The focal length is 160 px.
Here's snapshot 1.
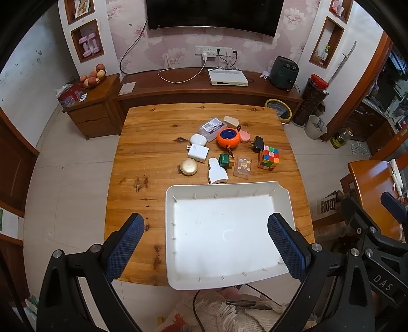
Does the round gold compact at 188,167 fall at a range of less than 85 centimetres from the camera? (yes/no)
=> Yes
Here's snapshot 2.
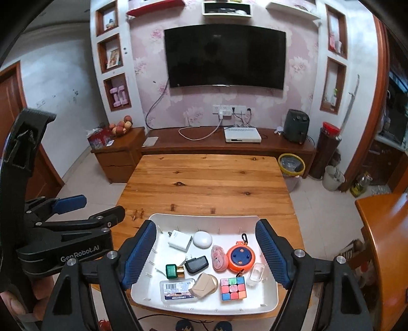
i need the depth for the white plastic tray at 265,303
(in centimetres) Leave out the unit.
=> 26.6
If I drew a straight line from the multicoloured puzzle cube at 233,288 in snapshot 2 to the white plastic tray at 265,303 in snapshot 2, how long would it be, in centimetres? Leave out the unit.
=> 9.8
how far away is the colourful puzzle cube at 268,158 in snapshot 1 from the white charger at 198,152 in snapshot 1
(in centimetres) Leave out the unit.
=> 21.7
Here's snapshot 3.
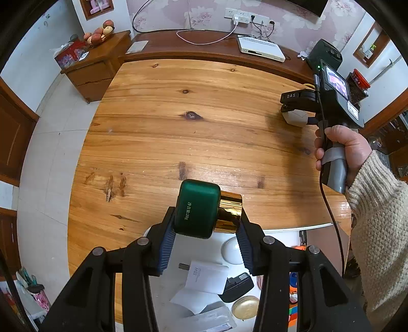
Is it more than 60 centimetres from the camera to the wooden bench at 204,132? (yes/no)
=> No
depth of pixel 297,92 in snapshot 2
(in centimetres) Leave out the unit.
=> 121.8
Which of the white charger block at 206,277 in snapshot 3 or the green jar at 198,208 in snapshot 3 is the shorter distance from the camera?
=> green jar
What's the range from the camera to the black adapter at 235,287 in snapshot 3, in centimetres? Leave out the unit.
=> 19.3
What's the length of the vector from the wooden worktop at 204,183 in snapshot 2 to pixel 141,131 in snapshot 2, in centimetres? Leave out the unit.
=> 116.2
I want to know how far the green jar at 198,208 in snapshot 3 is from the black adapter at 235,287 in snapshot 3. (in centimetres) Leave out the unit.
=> 19.5
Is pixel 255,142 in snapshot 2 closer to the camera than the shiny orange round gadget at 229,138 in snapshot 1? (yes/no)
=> No
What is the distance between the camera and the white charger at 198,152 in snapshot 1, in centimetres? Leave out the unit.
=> 47.4
